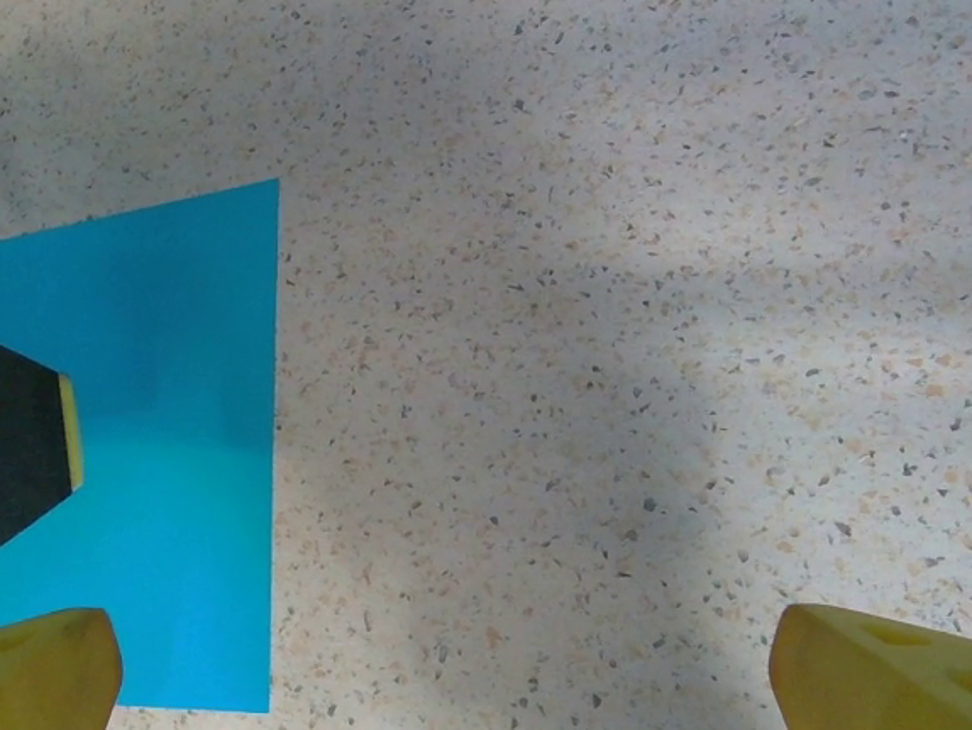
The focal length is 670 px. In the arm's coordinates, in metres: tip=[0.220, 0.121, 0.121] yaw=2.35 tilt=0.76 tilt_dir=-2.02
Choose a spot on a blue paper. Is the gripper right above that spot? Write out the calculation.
Blue paper: pixel (149, 304)
Spot straight below the gripper: (555, 599)
Error right in the picture ≈ -0.157 m
Error up in the picture ≈ 0.113 m
Picture right, in the arm's axes = (cos(yaw), sin(yaw)) = (cos(2.35), sin(2.35)) = (-0.703, 0.711)
Picture up, in the arm's axes = (-sin(yaw), cos(yaw)) = (-0.711, -0.703)
Move = error right · picture right + error up · picture up = -0.157 · (-0.703, 0.711) + 0.113 · (-0.711, -0.703) = (0.030, -0.191) m
New position = tip + move = (0.220, 0.121) + (0.030, -0.191) = (0.250, -0.070) m
Distance to move = √(0.030² + (-0.191)²) = 0.193 m
Lined up (within 0.02 m)? 0.193 ≥ 0.02, so no
